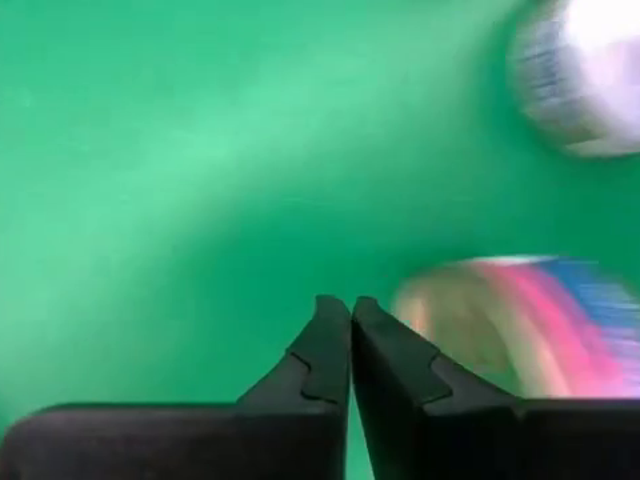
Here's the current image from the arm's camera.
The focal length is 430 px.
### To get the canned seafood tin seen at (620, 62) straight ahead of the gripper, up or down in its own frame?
Up

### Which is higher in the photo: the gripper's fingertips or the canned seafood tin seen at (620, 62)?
The canned seafood tin seen at (620, 62)

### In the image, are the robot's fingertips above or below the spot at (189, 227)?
Below

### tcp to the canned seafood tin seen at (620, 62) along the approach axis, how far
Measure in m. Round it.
~0.08m

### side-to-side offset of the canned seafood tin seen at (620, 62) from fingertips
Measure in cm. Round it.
Right 11cm

